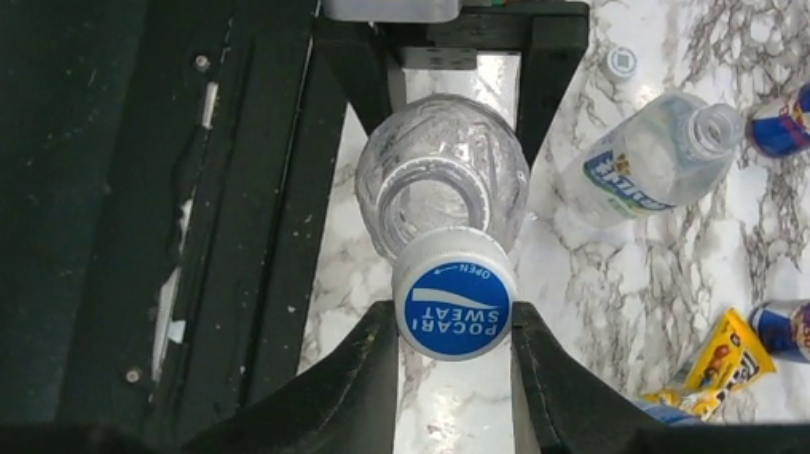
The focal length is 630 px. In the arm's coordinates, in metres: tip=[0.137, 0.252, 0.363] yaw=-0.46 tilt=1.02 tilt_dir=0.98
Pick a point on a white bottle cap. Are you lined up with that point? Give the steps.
White bottle cap: pixel (455, 290)
Going straight down, the gripper lands at: (457, 317)
Gap right in the picture ≈ -0.002 m
Gap up in the picture ≈ 0.006 m
Picture right, in the arm's axes = (cos(yaw), sin(yaw)) = (cos(-0.46), sin(-0.46)) = (0.896, -0.444)
Picture up, in the arm's axes = (-sin(yaw), cos(yaw)) = (0.444, 0.896)
Move = gap right × picture right + gap up × picture up = -0.002 × (0.896, -0.444) + 0.006 × (0.444, 0.896) = (0.001, 0.006) m
Target = tip + move = (0.137, 0.252) + (0.001, 0.006) = (0.138, 0.258) m
Distance to move = √(0.001² + 0.006²) = 0.006 m
Lined up (within 0.02 m)? 0.006 < 0.02, so yes
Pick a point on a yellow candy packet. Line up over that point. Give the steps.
Yellow candy packet: pixel (731, 359)
Going straight down, the gripper lands at: (457, 317)
Gap right in the picture ≈ 0.279 m
Gap up in the picture ≈ -0.036 m
Picture right, in the arm's axes = (cos(yaw), sin(yaw)) = (cos(-0.46), sin(-0.46)) = (0.896, -0.444)
Picture up, in the arm's axes = (-sin(yaw), cos(yaw)) = (0.444, 0.896)
Move = gap right × picture right + gap up × picture up = 0.279 × (0.896, -0.444) + (-0.036) × (0.444, 0.896) = (0.234, -0.156) m
Target = tip + move = (0.137, 0.252) + (0.234, -0.156) = (0.371, 0.096) m
Distance to move = √(0.234² + (-0.156)²) = 0.281 m
Lined up before moving (within 0.02 m)? 0.281 ≥ 0.02, so no
